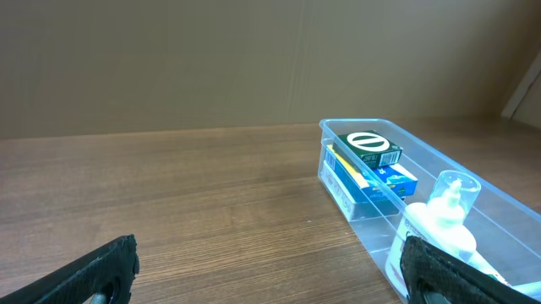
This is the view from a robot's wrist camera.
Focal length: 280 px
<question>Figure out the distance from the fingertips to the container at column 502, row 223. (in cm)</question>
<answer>30.8 centimeters</answer>
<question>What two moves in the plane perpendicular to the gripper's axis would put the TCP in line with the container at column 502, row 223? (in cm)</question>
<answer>right by 24.1 centimeters, down by 11.8 centimeters</answer>
